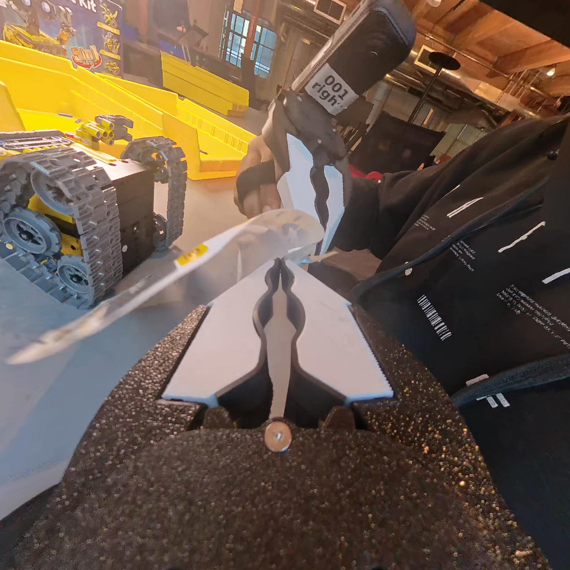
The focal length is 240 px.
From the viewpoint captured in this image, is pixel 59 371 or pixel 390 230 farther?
pixel 390 230

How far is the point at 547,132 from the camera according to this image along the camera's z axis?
237 mm

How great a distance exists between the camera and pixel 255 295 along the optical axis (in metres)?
0.10

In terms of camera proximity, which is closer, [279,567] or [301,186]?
[279,567]

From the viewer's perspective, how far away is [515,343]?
6.19 inches

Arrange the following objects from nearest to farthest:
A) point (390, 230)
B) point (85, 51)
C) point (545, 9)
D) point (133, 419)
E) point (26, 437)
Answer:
point (133, 419) < point (26, 437) < point (390, 230) < point (85, 51) < point (545, 9)

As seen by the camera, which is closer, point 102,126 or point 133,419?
point 133,419

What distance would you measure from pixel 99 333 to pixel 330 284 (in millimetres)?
325

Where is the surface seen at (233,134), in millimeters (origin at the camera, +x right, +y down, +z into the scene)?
(-135, -396, 629)

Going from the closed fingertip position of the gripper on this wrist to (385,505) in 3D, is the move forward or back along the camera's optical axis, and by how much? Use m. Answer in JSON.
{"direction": "back", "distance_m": 0.110}

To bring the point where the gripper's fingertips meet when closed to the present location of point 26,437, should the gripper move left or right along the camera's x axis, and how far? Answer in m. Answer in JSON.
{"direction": "left", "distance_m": 0.155}

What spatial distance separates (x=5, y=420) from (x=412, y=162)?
1449mm

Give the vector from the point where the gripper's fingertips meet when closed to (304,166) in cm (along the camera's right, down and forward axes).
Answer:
(1.4, -7.4, 2.7)

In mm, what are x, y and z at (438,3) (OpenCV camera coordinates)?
(2594, -4749, 4037)

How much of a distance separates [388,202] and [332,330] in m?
0.38

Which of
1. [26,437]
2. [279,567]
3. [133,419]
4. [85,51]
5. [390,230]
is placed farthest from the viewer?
[85,51]

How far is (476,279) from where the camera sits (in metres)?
0.20

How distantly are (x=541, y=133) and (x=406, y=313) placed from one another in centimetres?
23.0

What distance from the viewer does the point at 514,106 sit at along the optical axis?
4939 millimetres

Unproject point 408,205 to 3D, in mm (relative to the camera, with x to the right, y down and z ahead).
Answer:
(193, -124, 373)

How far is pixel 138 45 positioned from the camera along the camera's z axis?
0.79 m

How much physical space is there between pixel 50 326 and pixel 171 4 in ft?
5.05

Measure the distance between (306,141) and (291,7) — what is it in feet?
21.97

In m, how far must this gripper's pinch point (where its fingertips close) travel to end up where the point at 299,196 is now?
0.05

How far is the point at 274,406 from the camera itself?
0.21 meters

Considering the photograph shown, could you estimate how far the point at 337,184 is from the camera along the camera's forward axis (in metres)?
0.20

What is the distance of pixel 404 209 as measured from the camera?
1.246ft
